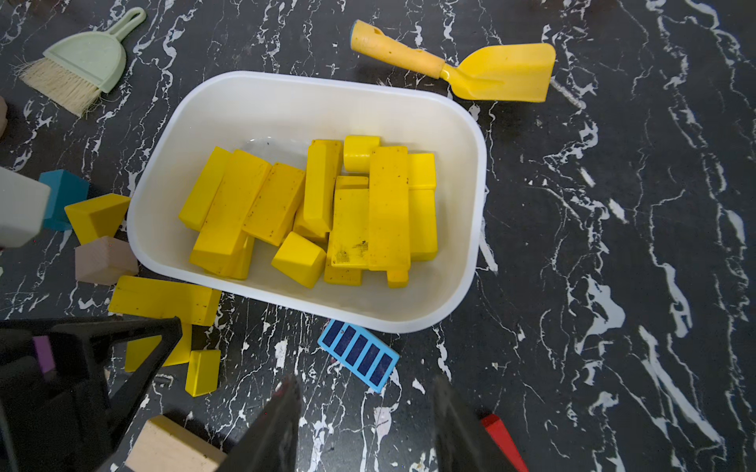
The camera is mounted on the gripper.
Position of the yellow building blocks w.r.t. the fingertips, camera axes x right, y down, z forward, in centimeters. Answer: (1.5, -7.5, 10.1)
